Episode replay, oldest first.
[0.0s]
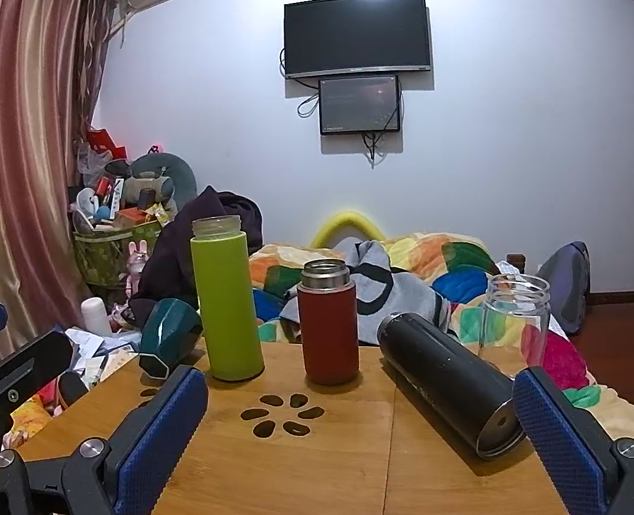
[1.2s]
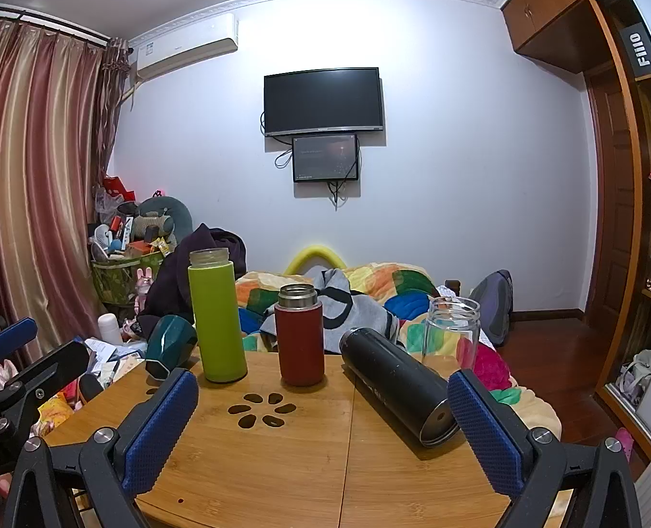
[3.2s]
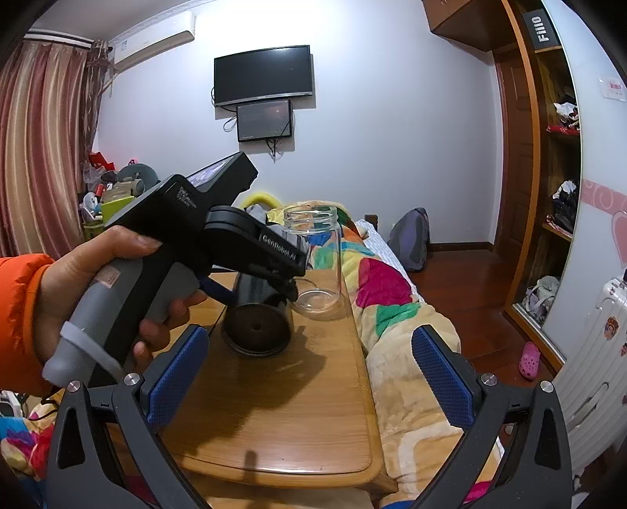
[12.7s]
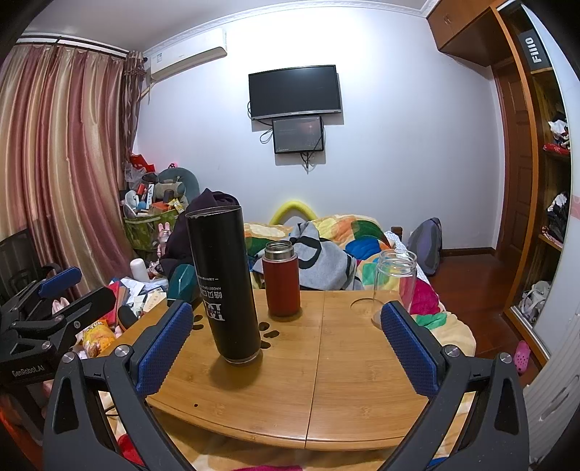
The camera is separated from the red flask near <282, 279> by 36.5 cm.
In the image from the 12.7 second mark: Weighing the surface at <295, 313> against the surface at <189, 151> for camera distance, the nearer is the surface at <295, 313>.
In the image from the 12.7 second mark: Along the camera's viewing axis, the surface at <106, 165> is 147.7 cm out.
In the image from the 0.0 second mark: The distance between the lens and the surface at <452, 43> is 155.5 cm.
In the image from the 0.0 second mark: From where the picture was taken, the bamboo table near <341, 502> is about 21.7 cm away.
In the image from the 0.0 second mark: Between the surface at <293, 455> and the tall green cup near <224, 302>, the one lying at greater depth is the tall green cup near <224, 302>.
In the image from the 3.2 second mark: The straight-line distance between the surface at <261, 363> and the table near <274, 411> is 5.7 cm.
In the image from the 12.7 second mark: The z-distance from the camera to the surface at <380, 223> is 184.8 cm.
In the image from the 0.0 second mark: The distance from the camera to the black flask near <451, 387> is 26.7 cm.
